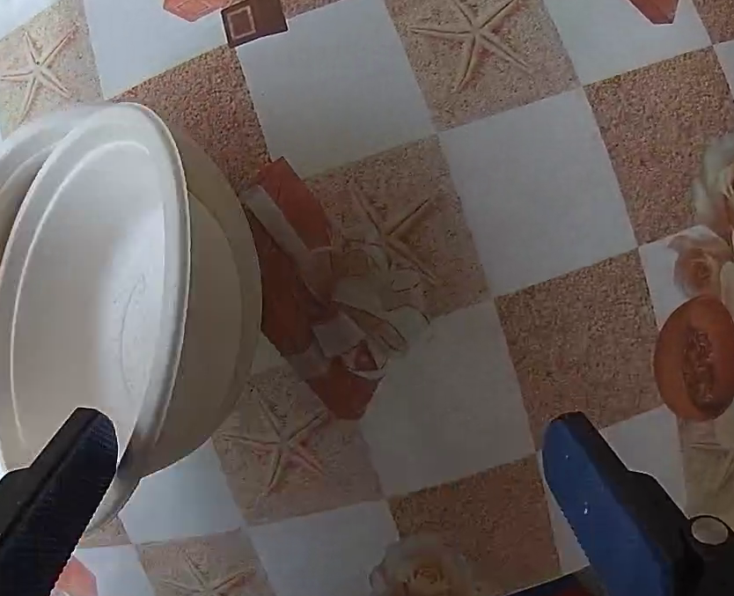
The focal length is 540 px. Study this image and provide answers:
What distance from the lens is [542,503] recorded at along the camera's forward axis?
228mm

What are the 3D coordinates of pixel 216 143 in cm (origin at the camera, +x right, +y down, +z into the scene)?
(-6.7, -6.9, 22.6)

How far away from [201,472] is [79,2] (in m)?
0.252

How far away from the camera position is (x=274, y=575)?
24.1 cm

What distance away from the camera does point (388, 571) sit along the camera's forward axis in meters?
0.236

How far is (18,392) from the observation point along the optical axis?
0.178m

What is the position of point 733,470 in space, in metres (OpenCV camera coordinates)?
(0.184, 0.090, 0.213)

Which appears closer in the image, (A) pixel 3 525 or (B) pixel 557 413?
(A) pixel 3 525

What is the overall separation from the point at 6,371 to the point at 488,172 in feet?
0.707

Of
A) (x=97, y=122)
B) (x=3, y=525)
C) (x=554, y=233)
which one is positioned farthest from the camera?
(x=554, y=233)

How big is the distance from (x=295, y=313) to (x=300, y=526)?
0.103 m

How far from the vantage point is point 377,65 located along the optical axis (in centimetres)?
21.7

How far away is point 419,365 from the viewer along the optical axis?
229mm

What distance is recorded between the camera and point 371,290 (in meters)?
0.228

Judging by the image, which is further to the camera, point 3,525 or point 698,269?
point 698,269

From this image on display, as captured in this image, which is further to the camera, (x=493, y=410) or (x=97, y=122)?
(x=493, y=410)

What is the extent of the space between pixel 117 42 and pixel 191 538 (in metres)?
0.253

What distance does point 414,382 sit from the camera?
0.754 ft

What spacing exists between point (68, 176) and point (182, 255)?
0.087 meters

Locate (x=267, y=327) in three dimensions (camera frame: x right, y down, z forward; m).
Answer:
(-0.044, 0.013, 0.233)

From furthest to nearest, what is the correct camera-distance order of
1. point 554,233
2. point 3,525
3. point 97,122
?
point 554,233, point 97,122, point 3,525

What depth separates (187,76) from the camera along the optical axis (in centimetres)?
22.3

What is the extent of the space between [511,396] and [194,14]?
229mm
